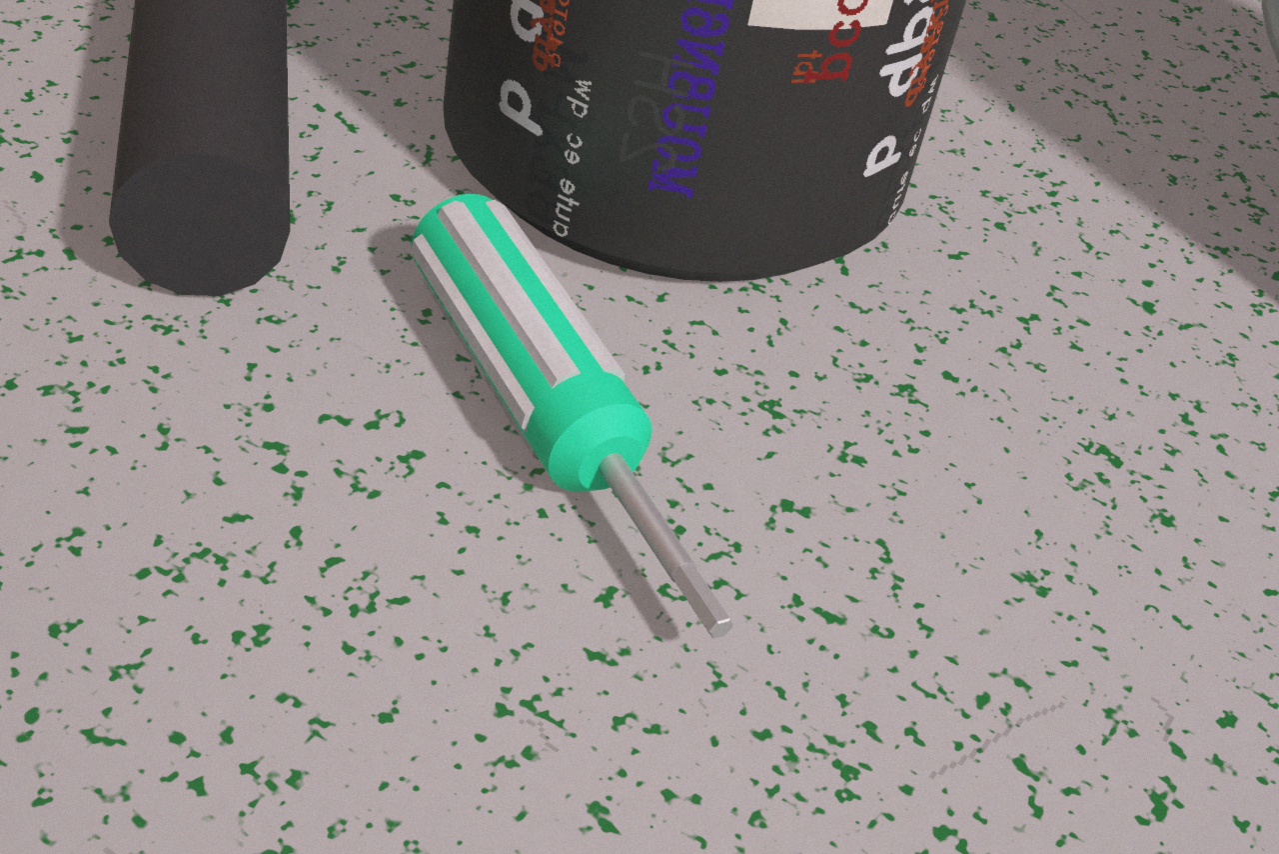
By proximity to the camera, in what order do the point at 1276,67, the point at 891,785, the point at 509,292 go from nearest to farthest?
1. the point at 891,785
2. the point at 509,292
3. the point at 1276,67

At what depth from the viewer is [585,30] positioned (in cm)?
24.5

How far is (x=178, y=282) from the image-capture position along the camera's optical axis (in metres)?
0.25

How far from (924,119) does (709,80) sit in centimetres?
4.7

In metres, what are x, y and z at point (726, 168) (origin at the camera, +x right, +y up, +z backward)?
(0.013, 0.038, -0.254)

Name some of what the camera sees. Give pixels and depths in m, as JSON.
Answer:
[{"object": "screwdriver", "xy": [548, 369], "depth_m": 0.227}]

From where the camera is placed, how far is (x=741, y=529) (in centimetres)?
23.2

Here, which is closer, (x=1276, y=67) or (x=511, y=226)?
(x=511, y=226)

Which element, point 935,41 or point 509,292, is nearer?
point 509,292

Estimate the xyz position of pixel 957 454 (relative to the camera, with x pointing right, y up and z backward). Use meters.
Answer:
(0.047, -0.004, -0.252)

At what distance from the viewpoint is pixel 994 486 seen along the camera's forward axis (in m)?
0.25

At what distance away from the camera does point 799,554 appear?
230 mm

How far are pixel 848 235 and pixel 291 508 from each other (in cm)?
10.3

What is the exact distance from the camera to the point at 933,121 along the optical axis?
32.7 centimetres

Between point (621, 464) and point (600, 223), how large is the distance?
0.177 feet

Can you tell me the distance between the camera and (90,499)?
8.54 inches

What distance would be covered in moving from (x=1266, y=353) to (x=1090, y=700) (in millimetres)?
94

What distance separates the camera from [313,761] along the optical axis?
0.630ft
